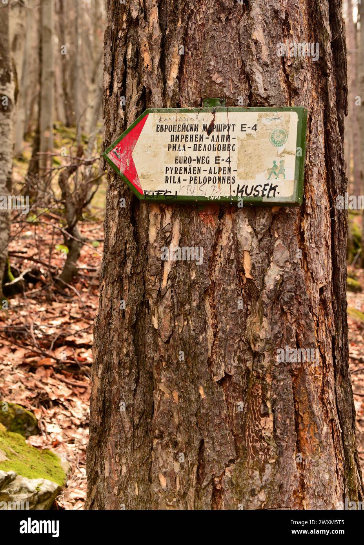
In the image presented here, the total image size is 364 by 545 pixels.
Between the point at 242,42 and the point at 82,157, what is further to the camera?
the point at 82,157

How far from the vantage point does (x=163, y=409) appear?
1.71m

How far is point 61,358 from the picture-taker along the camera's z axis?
389 centimetres

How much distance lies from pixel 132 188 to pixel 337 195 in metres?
0.85

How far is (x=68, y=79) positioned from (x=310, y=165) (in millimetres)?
23971

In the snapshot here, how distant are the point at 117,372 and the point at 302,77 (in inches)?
54.2

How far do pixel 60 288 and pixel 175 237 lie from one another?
12.3 ft

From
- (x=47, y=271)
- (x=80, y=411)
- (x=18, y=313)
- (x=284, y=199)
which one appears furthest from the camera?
(x=47, y=271)

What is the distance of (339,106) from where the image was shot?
1839mm

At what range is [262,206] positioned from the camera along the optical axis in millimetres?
1619

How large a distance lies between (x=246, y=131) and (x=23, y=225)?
207 inches

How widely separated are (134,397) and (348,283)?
7406 mm

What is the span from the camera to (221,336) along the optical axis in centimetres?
164

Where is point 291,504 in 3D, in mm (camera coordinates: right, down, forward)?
(411, 871, 1622)

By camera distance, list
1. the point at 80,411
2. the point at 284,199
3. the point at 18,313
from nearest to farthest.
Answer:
the point at 284,199, the point at 80,411, the point at 18,313

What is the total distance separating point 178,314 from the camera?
1678 mm

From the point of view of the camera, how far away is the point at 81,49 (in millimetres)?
19844

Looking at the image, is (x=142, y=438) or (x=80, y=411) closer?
(x=142, y=438)

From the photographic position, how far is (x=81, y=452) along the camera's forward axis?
10.1ft

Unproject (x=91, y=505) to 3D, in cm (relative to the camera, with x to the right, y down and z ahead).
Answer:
(-39, 101, 187)

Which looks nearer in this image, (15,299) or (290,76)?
(290,76)

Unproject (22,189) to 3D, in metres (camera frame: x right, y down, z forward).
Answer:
(-1.88, -0.97, 5.06)

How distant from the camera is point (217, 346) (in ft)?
5.38
